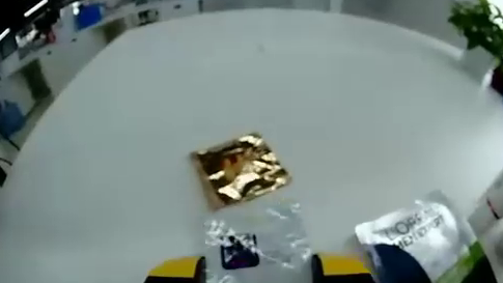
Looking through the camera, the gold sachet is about 17.1 centimetres away.
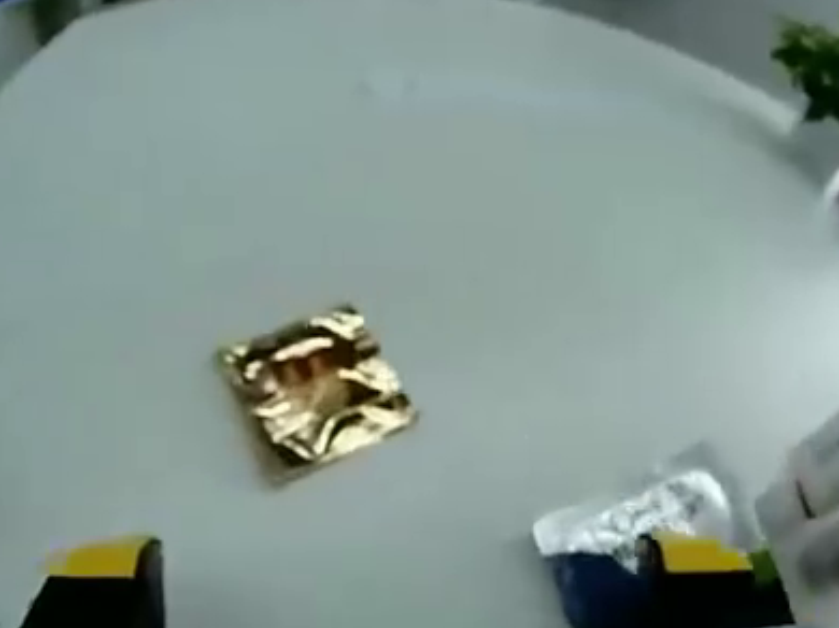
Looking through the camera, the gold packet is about 17.6 centimetres away.
